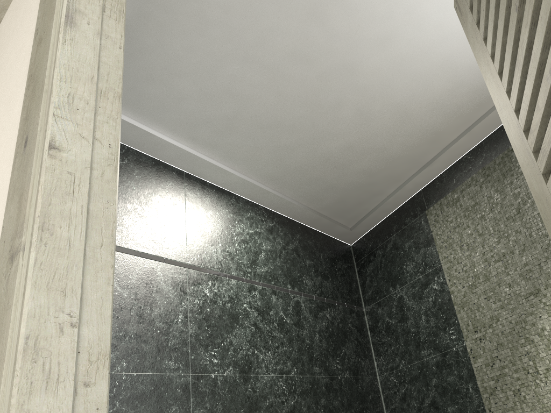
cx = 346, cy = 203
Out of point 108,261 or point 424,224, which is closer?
point 108,261

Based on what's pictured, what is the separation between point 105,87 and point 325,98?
5.00ft

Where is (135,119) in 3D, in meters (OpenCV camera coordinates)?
(-1.07, -0.43, 2.39)

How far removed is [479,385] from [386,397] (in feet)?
3.26

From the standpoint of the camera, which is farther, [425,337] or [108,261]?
[425,337]

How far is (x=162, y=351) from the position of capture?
86.9 inches

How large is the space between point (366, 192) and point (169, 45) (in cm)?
187

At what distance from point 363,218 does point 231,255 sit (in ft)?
4.45

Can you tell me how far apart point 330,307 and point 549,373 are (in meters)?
1.63

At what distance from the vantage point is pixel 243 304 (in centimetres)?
281

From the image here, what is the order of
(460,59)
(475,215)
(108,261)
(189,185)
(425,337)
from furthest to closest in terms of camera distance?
(425,337)
(475,215)
(189,185)
(460,59)
(108,261)

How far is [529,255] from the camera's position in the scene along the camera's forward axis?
2.73 meters

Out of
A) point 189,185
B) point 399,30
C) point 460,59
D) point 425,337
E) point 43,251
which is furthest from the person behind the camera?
point 425,337

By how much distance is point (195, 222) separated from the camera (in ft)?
8.94

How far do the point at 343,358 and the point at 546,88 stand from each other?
2.91 metres

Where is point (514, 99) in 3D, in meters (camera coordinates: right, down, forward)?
(0.43, -0.27, 1.21)

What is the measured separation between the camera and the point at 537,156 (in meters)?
1.18

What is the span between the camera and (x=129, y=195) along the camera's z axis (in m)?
2.40

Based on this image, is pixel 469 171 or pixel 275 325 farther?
pixel 469 171

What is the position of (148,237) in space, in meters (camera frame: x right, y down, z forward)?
(-1.01, 0.18, 2.40)

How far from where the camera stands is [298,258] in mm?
3509

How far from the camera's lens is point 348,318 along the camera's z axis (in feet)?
12.4

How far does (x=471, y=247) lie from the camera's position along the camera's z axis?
3120 millimetres
